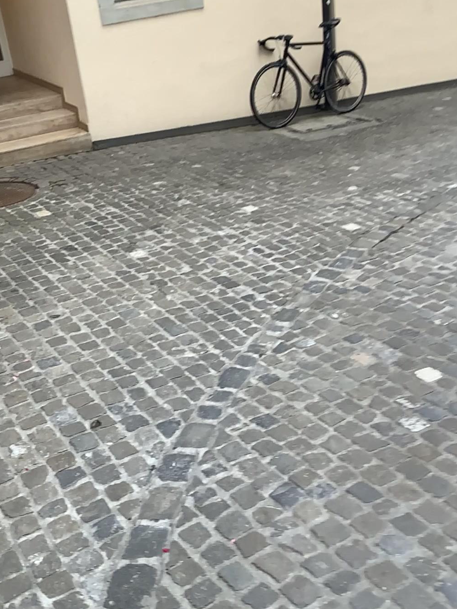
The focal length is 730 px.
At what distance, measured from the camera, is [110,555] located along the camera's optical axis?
2181 millimetres

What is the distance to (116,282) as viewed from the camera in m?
4.04

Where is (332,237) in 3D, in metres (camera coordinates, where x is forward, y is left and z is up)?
(4.55, -0.65, 0.42)

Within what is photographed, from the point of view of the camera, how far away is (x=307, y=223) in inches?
189

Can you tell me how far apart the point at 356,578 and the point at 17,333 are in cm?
214

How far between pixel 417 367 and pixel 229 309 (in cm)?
103

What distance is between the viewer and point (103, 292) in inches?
155

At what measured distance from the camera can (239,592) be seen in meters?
2.00

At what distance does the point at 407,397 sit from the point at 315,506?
74 cm

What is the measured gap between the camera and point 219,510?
7.60 feet

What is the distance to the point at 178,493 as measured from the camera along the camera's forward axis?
94.9 inches

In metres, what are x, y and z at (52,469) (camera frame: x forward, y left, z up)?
(2.57, 0.62, -0.58)

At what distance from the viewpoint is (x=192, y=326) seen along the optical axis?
353 cm

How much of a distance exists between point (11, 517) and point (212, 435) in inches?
29.6

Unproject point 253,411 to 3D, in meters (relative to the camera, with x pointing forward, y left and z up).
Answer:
(2.83, -0.10, -0.41)

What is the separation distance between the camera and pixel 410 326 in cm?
340
